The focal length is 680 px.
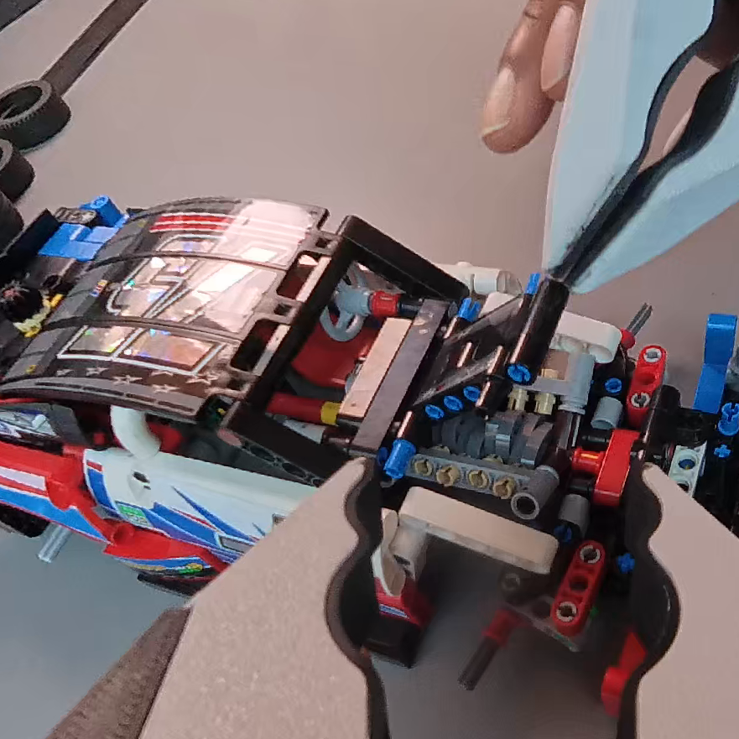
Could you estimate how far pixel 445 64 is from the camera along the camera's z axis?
378 millimetres

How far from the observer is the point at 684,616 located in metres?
0.080

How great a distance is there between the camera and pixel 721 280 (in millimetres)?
229

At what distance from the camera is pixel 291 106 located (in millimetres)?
399

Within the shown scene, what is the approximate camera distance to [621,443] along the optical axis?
0.166 m

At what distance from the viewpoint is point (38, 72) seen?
0.525m

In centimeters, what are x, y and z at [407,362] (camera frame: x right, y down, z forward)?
(1.1, 0.0, 18.1)

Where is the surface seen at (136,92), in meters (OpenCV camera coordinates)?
(-0.121, -0.145, 0.464)

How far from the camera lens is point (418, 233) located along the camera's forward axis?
301 mm

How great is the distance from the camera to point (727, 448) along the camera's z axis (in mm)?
164

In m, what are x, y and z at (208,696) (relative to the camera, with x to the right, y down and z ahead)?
(-0.019, 0.039, 0.078)

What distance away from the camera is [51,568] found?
25.0 cm
